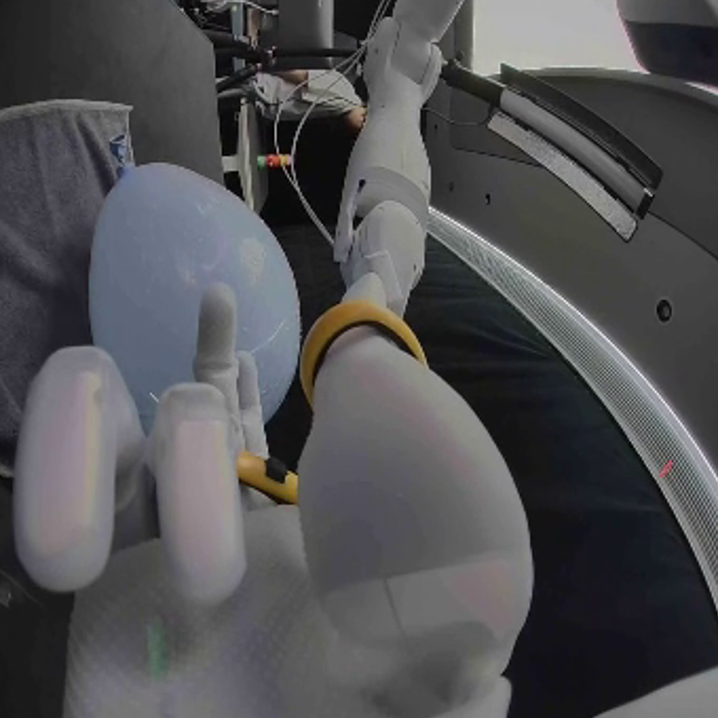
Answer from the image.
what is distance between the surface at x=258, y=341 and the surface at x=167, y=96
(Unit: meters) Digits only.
0.360
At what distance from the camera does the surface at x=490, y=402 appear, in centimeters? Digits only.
115.0
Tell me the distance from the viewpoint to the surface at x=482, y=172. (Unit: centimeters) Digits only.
194.9
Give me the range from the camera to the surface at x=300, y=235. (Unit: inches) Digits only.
95.7
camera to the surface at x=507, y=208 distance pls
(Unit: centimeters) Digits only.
178.1
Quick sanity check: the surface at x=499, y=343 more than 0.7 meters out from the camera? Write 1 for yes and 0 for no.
1
